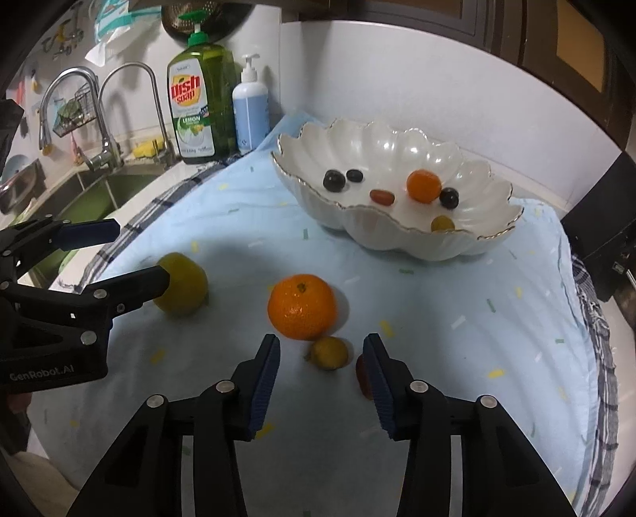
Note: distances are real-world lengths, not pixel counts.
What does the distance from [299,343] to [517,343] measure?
0.190m

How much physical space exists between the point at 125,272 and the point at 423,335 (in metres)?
0.284

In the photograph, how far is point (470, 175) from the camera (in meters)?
0.275

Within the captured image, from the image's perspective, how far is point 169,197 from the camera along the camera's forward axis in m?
0.282

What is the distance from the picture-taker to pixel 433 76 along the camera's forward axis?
0.835ft

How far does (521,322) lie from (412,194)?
0.637 ft

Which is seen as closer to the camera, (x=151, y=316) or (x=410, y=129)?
(x=151, y=316)

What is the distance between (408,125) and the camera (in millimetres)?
333

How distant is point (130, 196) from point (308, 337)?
0.639 meters

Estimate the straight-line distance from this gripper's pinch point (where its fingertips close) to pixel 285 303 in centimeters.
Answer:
3.8

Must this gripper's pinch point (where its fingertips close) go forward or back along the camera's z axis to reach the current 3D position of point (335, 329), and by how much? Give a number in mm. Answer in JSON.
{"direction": "forward", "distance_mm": 43}

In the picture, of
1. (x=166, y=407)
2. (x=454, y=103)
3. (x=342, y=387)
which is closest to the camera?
(x=166, y=407)

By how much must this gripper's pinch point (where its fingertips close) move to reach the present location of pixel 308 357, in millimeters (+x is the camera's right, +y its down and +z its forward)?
(-10, 20, 29)

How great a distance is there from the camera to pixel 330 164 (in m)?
0.316

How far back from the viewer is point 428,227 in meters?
0.246

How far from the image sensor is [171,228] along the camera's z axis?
0.782ft

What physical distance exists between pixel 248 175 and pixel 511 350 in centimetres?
38.1

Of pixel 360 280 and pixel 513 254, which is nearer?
pixel 360 280

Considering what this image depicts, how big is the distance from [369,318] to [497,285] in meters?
0.146

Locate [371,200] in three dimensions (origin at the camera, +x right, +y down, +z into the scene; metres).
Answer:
(0.059, -0.087, 0.277)

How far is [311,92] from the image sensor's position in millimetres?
335

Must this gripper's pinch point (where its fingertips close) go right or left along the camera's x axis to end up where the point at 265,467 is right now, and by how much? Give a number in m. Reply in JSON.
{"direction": "left", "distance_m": 0.034}

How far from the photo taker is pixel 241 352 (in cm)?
15.7

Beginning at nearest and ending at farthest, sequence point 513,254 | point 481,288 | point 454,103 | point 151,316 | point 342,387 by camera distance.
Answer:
point 342,387 < point 151,316 < point 481,288 < point 513,254 < point 454,103

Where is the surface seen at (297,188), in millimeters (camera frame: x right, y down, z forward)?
(-18, -67, 184)

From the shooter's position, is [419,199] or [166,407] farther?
[419,199]

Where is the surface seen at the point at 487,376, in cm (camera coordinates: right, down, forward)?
(12.6, 7.8, 14.4)
